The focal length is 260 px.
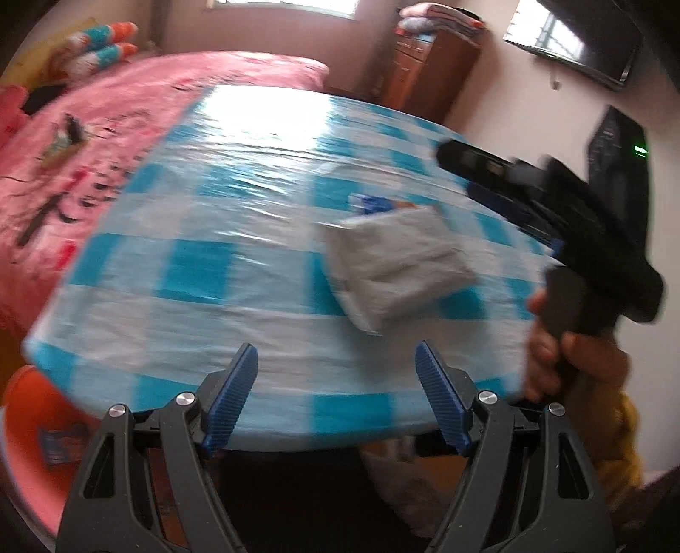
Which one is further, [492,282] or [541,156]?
[541,156]

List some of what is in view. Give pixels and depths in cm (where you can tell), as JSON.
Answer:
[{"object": "flat silver foil packet", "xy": [397, 266], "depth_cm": 19.3}, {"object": "orange bin", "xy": [38, 430]}, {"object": "blue-and-white checked tablecloth", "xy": [204, 272], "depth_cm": 17.9}, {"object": "small blue wrapper", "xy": [373, 204], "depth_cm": 24.6}, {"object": "wooden cabinet", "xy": [429, 72], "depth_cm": 112.1}]

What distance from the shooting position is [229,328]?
0.162m

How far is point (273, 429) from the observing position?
13.3 centimetres

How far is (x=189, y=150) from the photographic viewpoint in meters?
0.261

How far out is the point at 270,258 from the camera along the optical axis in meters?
0.201

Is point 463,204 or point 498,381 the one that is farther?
point 463,204

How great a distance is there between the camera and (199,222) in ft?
0.670

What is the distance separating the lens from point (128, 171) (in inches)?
13.74

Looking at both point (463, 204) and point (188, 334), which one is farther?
point (463, 204)

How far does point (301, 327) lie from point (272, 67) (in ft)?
4.087

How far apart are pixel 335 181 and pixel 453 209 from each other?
16.1cm

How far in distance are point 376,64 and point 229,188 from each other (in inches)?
100.50

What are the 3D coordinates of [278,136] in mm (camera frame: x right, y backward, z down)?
(-79, -316, -194)

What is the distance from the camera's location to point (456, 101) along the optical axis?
4.063ft

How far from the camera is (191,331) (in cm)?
15.3

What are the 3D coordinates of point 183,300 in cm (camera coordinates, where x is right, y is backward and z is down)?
(-10.8, -16.2, 1.7)

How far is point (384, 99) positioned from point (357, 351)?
2179 mm
